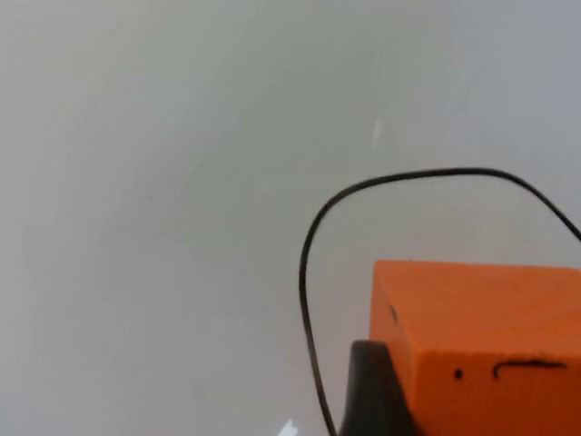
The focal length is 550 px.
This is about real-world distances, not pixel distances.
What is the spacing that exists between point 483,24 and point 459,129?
30mm

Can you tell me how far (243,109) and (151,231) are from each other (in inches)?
1.71

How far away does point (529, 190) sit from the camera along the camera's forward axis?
0.519 feet

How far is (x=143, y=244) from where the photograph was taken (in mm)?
158

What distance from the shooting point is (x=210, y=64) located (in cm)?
15.6

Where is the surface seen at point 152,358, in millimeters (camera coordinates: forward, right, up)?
(160, -40, -36)

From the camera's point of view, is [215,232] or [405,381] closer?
[405,381]

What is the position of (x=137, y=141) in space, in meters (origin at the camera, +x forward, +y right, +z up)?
(0.157, -0.043, 0.026)

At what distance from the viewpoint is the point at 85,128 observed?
6.16 inches

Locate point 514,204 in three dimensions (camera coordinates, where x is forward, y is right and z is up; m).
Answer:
(0.159, 0.064, 0.008)

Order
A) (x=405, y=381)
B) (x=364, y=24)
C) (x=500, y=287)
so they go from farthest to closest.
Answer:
1. (x=364, y=24)
2. (x=500, y=287)
3. (x=405, y=381)

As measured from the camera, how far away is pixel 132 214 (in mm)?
158

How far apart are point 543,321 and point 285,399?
83mm

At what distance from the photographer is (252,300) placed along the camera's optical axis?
0.16m

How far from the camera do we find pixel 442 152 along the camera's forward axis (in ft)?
0.52

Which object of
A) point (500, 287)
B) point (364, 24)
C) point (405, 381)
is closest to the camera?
point (405, 381)

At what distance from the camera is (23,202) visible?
15.7 centimetres

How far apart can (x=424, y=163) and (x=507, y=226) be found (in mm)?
30

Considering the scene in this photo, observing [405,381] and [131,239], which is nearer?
[405,381]

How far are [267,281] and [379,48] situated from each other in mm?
73

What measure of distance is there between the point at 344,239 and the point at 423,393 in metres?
0.08

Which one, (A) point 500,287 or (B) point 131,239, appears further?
(B) point 131,239

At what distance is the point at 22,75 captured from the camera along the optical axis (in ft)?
0.51
